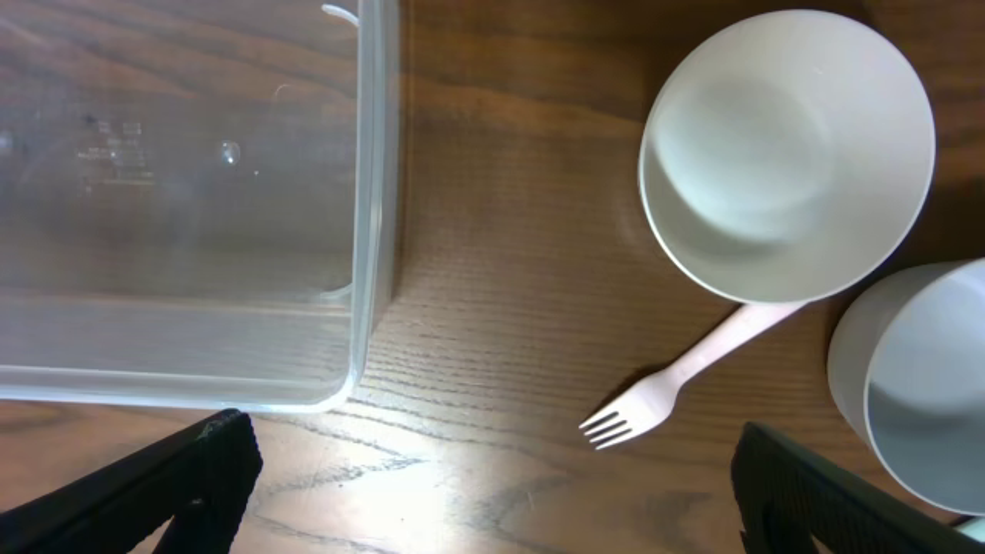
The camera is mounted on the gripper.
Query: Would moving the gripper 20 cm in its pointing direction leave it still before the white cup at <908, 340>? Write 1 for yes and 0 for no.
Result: 0
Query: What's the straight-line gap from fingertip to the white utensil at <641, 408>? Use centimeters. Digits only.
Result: 18.8
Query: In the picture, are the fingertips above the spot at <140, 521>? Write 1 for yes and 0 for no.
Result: 1
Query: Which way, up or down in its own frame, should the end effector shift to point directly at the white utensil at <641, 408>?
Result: down
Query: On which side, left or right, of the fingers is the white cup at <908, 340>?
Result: right
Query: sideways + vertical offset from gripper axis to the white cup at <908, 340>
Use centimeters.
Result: right 22.1; down 6.9
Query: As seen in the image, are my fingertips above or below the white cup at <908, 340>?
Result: below
